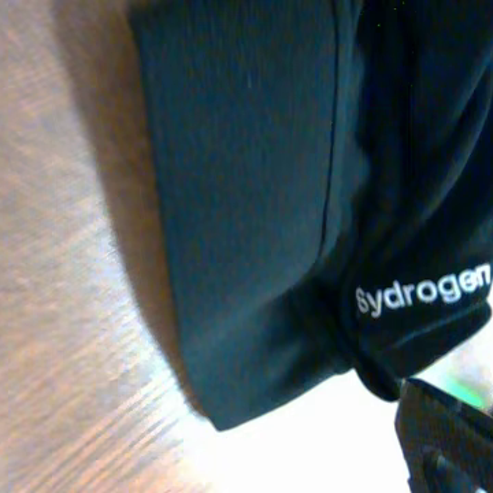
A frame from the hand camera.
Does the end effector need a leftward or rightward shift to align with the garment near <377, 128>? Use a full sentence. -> To center on the garment near <377, 128>, the arm must translate right.
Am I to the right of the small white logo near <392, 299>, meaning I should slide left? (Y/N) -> N
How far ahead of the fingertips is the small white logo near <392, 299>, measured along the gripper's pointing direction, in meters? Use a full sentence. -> Only counting the approach direction, the small white logo near <392, 299> is forward of the fingertip plane by 0.069 meters.
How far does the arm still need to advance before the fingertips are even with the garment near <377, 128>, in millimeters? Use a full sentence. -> The axial distance from the jaws to the garment near <377, 128> is 90 millimeters.
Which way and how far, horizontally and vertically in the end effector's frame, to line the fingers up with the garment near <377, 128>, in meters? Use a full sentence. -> Aligning the claw with the garment near <377, 128> in the end effector's frame takes 0.069 meters to the right and 0.041 meters up.
